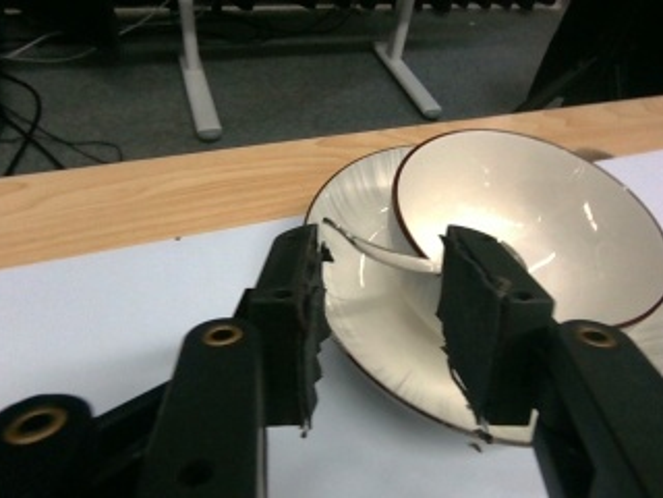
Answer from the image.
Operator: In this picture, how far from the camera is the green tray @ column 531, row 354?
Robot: This photo doesn't show any green tray.
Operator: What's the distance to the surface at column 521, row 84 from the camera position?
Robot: 70.4 inches
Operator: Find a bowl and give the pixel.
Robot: column 541, row 208
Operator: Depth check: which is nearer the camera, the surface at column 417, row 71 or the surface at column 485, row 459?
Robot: the surface at column 485, row 459
